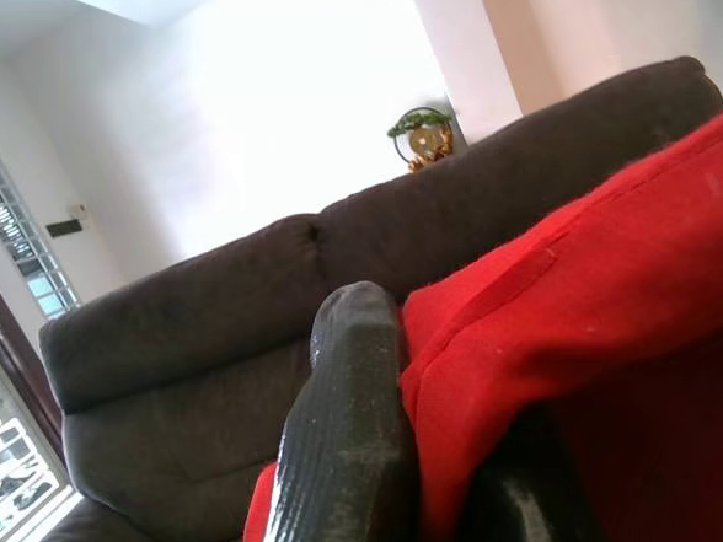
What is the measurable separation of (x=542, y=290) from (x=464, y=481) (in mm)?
23

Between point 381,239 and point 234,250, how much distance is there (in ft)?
0.918

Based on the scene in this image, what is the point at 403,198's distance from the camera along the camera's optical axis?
2.723ft

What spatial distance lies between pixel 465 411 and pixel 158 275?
3.239 ft

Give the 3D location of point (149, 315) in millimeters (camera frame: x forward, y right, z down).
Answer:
(923, -391, 82)

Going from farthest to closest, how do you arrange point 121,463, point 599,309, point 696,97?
point 121,463 > point 696,97 > point 599,309

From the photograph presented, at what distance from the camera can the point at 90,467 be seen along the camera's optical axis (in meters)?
0.961

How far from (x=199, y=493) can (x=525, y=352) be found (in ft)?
3.182

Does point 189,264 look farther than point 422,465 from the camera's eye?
Yes

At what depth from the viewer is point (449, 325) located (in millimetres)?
61

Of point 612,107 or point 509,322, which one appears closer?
point 509,322

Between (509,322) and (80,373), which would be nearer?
(509,322)

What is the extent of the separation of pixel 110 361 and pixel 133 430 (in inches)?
5.38

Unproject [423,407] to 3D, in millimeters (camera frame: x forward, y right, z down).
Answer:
(57, 7, 16)

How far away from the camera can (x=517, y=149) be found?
2.646 feet

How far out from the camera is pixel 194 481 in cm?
89.3

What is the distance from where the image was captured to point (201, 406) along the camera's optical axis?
2.983ft

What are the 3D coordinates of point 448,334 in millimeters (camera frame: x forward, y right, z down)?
(60, 10, 8)

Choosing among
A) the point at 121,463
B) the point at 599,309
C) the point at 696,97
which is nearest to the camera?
the point at 599,309

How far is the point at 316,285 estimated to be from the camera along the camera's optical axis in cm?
86.8

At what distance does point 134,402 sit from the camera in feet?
3.135

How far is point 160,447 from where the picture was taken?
916 mm
